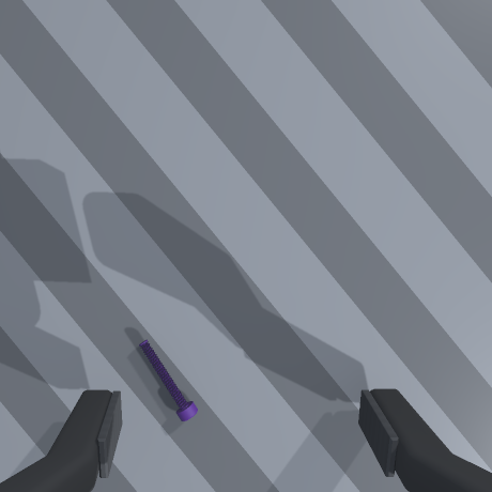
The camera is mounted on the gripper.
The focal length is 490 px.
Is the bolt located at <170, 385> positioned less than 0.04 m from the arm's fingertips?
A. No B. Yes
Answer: B
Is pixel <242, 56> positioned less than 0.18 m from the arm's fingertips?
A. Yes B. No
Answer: A
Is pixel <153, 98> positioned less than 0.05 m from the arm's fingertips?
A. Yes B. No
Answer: B
